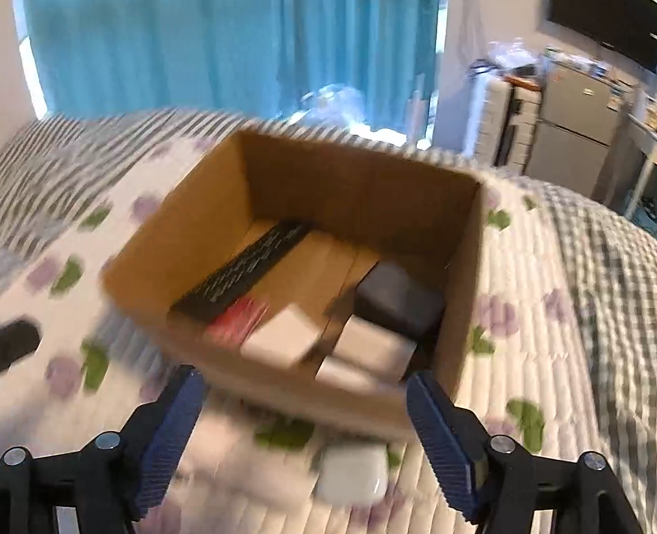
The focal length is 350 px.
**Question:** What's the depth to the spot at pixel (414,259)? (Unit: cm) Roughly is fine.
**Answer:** 33 cm

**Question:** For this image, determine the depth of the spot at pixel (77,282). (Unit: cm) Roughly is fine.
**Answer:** 28 cm

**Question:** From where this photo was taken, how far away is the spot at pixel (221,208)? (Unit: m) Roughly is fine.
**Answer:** 0.30 m

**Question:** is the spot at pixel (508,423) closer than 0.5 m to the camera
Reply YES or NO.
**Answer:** YES

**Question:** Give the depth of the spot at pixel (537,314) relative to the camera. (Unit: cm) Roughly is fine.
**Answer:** 28 cm

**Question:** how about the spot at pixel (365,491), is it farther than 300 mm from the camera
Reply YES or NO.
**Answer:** NO

